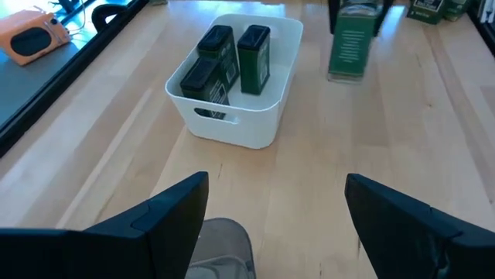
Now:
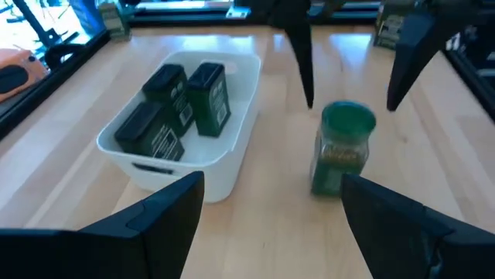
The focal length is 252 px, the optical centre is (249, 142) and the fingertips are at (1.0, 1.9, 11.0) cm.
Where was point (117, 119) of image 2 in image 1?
[180, 70]
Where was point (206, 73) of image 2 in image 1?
[255, 34]
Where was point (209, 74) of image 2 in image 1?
[258, 36]
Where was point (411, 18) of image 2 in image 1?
out of view
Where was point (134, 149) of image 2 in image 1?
[197, 96]
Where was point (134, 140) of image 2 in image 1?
[198, 88]
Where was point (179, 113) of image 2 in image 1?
[226, 71]
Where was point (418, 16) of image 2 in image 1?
out of view
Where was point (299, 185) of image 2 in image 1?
[334, 139]
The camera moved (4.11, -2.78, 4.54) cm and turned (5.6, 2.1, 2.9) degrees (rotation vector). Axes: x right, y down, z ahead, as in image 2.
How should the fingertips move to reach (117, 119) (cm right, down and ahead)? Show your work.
Match in image 1: (180, 70)
Lens distortion: small
Corrected for the turn = (180, 70) rotated by (-5.6, -2.1, -2.9) degrees = (169, 99)
Disparity in x = 169 - 117 = 52 px
Pixels from centre = 169 - 249 = -80 px
Depth = (focal length * move right - pixels from centre * move ahead) / disparity = (252 * 4.11 - (-80) * 4.54) / 52 = (1035.72 - (-363.2)) / 52 = 1398.92 / 52 = 26.9 cm
Right of the camera: about -14.3 cm
Down from the camera: about -2.4 cm
From the fingertips = (right, down, depth) - fingertips = (-14.3, -2.4, 26.9) - (1.0, 1.9, 11.0) = (-15.3, -4.3, 15.9) cm
Between the fingers? no
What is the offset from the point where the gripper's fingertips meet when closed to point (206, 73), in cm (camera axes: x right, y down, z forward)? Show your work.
Match in image 1: (255, 34)
Lens distortion: small
Corrected for the turn = (255, 34) rotated by (-5.6, -2.1, -2.9) degrees = (241, 62)
Disparity in x = 241 - 206 = 35 px
Pixels from centre = 241 - 249 = -8 px
Depth = (focal length * move right - pixels from centre * move ahead) / disparity = (252 * 4.11 - (-8) * 4.54) / 35 = (1035.72 - (-36.32)) / 35 = 1072.04 / 35 = 30.6 cm
Right of the camera = (x - centre x) * depth / focal length = (206 - 249) * 30.6 / 252 = -5.2 cm
Down from the camera = (y - centre y) * depth / focal length = (73 - 142) * 30.6 / 252 = -8.4 cm
From the fingertips = (right, down, depth) - fingertips = (-5.2, -8.4, 30.6) - (1.0, 1.9, 11.0) = (-6.2, -10.3, 19.6) cm
Between the fingers? no
